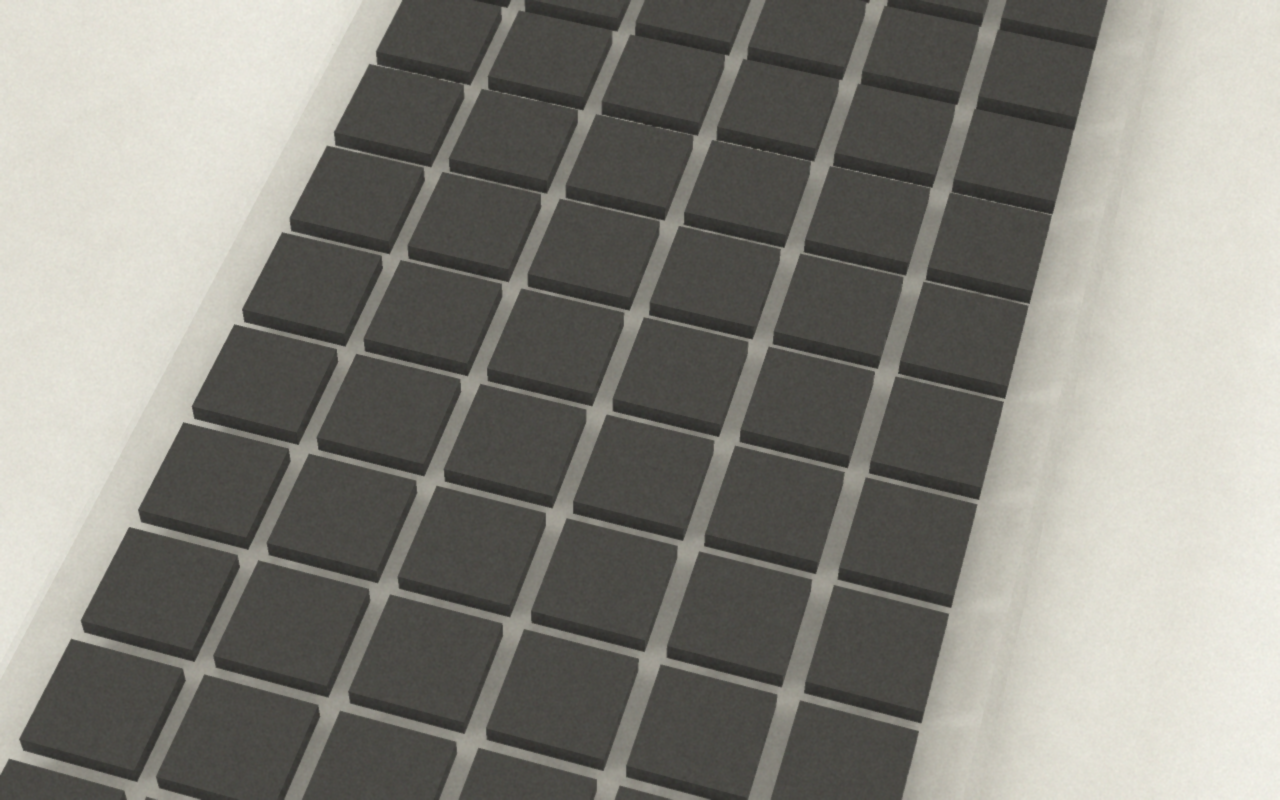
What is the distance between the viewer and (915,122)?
39.0 cm

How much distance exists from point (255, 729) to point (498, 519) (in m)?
0.045

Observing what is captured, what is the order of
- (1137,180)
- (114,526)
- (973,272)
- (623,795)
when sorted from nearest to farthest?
(623,795) → (114,526) → (973,272) → (1137,180)

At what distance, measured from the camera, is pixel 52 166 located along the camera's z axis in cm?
40.4

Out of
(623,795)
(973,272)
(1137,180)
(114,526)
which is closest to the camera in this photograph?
(623,795)

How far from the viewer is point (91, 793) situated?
31.3 centimetres

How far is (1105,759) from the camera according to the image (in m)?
0.338

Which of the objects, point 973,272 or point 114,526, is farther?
point 973,272

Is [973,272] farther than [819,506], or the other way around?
[973,272]

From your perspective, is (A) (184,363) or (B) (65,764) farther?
(A) (184,363)

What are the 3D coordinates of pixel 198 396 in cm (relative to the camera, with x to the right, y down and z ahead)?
(-6.3, -0.1, 35.3)

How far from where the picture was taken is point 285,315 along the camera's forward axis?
36.3cm

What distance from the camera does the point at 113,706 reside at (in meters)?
0.321

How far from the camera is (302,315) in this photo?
14.29 inches

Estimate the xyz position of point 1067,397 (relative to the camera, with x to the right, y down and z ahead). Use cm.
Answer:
(6.3, 0.0, 36.1)

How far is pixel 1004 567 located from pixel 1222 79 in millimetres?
122

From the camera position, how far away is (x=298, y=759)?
319mm

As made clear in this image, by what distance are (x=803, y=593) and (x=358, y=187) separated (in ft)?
0.324

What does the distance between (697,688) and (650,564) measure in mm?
21

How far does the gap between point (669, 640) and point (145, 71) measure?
0.153 m

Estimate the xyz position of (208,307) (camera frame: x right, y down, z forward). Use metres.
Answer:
(-0.064, -0.014, 0.368)

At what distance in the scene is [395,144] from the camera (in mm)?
385

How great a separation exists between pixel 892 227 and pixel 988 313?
0.070 feet
